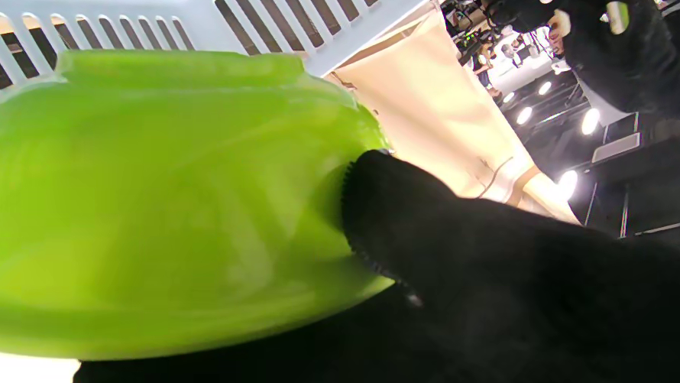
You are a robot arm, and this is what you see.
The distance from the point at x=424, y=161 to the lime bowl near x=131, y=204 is 0.732 m.
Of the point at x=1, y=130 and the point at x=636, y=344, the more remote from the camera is the point at x=1, y=130.
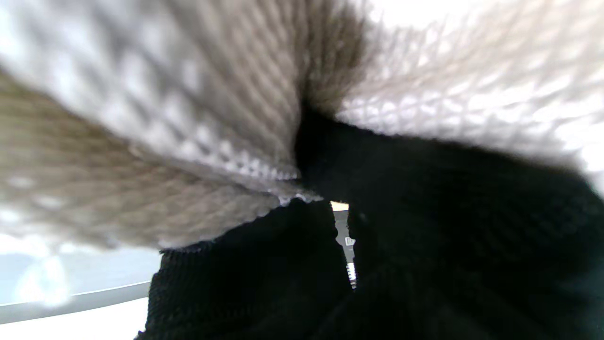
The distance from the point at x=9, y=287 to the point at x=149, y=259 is 0.196 m.
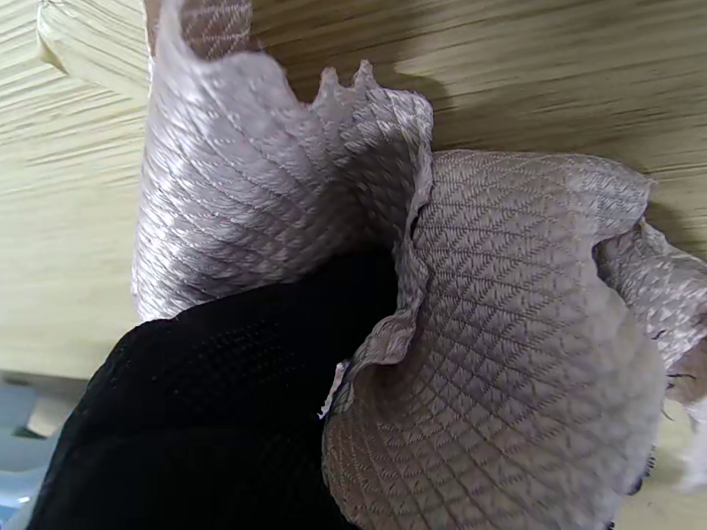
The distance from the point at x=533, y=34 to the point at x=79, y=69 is 0.083 m.
